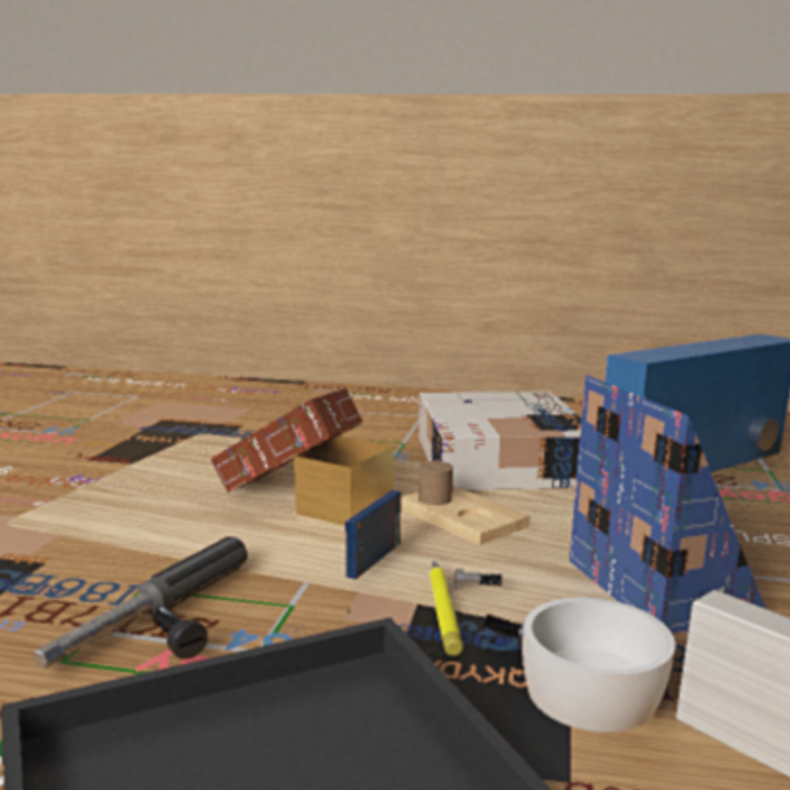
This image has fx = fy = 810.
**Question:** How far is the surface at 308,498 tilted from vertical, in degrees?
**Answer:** 0

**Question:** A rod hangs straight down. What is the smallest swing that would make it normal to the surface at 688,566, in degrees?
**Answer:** 90

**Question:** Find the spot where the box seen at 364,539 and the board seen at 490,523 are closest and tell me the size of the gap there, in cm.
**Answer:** 3.9

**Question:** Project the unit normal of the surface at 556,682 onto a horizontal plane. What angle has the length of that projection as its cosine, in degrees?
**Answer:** 4

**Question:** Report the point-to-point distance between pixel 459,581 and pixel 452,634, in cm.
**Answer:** 6.1

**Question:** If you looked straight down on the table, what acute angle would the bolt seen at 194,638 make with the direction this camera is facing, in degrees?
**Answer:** 40

